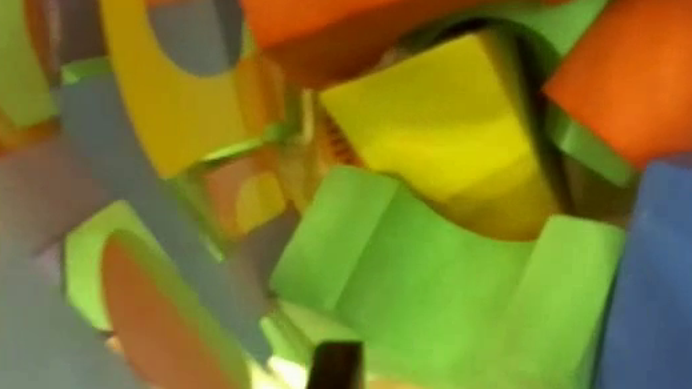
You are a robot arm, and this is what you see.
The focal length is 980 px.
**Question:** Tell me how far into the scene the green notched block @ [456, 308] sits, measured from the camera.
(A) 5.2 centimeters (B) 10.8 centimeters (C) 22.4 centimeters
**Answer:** C

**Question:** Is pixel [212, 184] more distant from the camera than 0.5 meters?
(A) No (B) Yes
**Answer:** A

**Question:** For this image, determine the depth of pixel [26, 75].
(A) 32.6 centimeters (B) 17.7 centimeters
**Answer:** B

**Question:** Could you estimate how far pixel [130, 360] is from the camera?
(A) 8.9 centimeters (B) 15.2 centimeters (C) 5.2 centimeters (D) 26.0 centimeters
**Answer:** B

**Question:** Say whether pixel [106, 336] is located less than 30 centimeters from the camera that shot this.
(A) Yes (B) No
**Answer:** A

